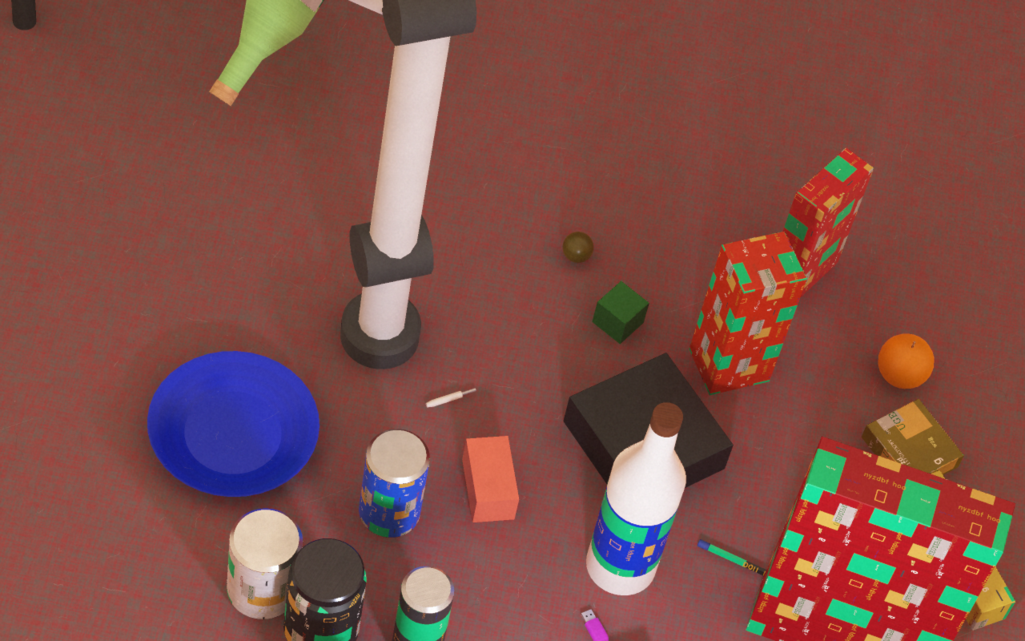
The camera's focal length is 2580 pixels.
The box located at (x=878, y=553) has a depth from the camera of 2.5 m.
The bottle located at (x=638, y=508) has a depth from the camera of 2.6 m.
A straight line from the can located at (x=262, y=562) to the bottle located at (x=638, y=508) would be 0.4 m long.
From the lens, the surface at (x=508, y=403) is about 2.9 m away.
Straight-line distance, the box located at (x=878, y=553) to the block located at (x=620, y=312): 0.5 m.
